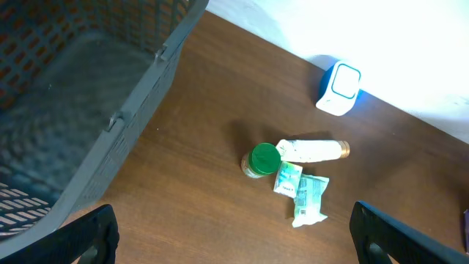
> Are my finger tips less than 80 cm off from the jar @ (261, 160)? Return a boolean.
true
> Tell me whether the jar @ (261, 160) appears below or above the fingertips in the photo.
above
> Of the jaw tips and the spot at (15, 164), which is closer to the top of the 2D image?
the spot at (15, 164)
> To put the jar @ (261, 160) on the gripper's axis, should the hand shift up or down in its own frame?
down
